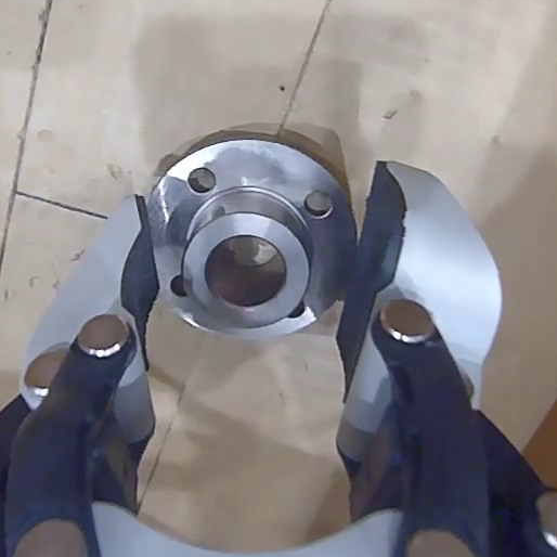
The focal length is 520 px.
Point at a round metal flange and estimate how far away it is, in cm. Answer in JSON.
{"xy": [250, 222], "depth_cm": 11.8}
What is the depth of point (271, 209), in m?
0.121
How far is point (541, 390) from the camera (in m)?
0.159
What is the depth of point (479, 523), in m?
0.061
